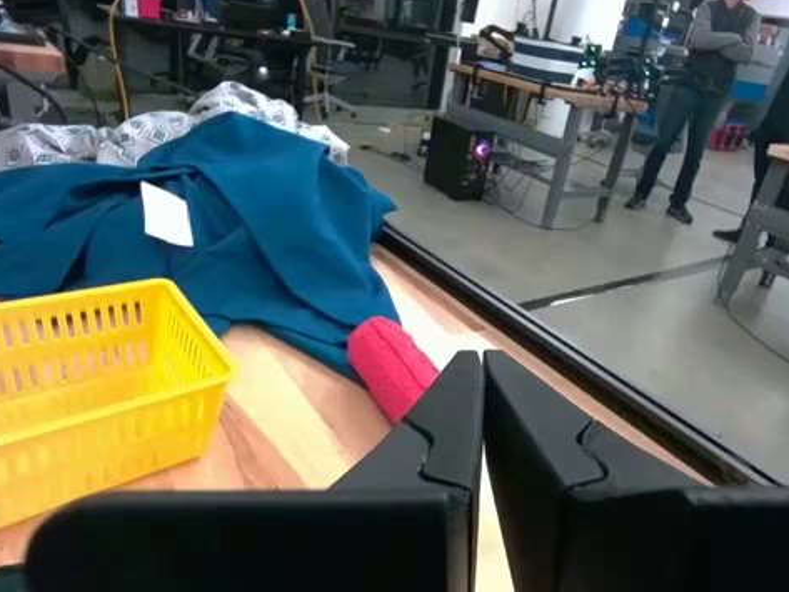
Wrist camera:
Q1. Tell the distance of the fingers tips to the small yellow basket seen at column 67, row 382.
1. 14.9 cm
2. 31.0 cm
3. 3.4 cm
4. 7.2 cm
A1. 2

